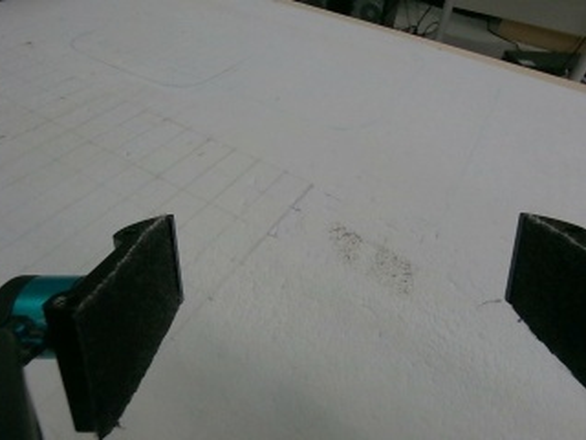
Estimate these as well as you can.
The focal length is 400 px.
point <431, 191> or point <149, 90> nearer to camera
Answer: Point <431, 191>.
Who's farther from the camera here, point <434, 215> or point <542, 52>?
Answer: Point <542, 52>.
What's the z-distance of point <500, 39> from the camera?
Answer: 2.200 m.
